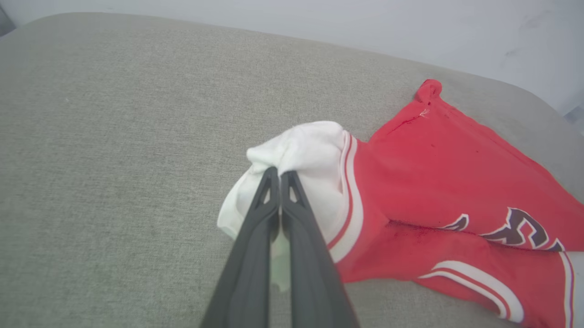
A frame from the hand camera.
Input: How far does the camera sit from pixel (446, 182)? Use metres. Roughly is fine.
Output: Approximately 0.24 metres
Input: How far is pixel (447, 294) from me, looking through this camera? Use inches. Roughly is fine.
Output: Approximately 7 inches
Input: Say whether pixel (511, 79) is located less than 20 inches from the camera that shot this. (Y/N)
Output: N
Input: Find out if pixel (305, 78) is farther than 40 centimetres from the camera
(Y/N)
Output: N
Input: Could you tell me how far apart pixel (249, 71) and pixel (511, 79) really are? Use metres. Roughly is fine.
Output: Approximately 0.91 metres
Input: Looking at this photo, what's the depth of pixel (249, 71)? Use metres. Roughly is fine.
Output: Approximately 0.30 metres
